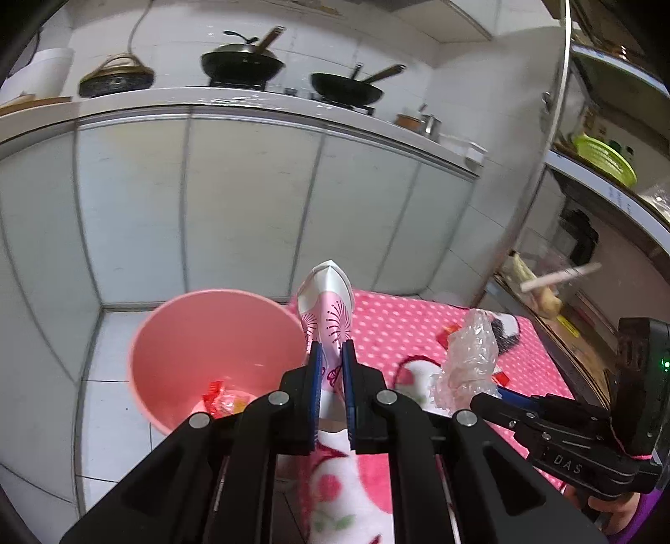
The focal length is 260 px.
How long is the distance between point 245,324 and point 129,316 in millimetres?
753

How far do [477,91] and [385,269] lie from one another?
1058 millimetres

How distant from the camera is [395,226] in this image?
1.00m

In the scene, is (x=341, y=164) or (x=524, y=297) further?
(x=341, y=164)

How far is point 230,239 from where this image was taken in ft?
2.54

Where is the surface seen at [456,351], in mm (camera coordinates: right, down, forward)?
(97, 53, 181)

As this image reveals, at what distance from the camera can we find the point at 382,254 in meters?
1.07

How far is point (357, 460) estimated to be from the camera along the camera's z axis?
0.20 metres

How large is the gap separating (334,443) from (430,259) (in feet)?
3.79

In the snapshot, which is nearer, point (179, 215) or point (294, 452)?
point (294, 452)

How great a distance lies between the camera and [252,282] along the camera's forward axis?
91.2 centimetres

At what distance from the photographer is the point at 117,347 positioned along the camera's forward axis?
24.69 inches

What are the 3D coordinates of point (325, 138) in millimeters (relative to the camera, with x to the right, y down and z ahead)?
(-22, -435, 685)

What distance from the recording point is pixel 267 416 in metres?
0.07

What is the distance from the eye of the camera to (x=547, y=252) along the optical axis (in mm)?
496

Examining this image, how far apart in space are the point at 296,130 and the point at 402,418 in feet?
2.49

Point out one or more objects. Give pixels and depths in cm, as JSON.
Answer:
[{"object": "flattened pink paper cup", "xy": [326, 318], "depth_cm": 12.8}, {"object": "pink bin", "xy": [176, 334], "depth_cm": 30.2}]
